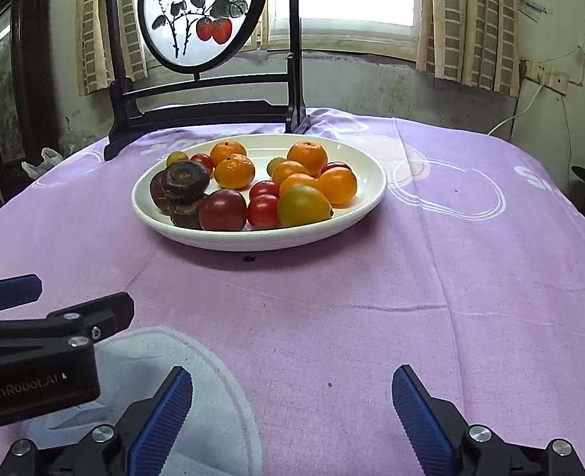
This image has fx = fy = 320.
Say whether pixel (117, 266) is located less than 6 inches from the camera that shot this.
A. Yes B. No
B

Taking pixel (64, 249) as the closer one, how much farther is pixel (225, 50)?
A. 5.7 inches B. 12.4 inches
A

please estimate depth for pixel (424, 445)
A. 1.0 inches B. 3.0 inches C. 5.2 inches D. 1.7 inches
B

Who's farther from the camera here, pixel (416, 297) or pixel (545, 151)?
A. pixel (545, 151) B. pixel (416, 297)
A

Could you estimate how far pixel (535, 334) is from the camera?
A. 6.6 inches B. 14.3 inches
A

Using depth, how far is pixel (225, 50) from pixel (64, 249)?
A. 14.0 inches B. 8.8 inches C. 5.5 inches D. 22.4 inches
A

